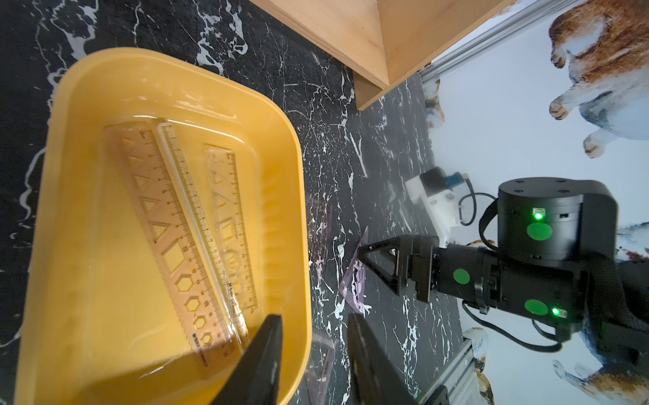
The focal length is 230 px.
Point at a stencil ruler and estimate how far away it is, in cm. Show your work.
Location: (145, 145)
Endpoints: (135, 121), (226, 357)
Size in the image = √((226 - 135)² + (357 - 121)²) = 253 px
Actual size ≈ 20.8 cm
Distance from the camera = focal length · actual size / size in the image = 230 · 20.8 / 253 = 18.9 cm
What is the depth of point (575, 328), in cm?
19.9
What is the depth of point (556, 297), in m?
0.207
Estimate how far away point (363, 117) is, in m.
0.431
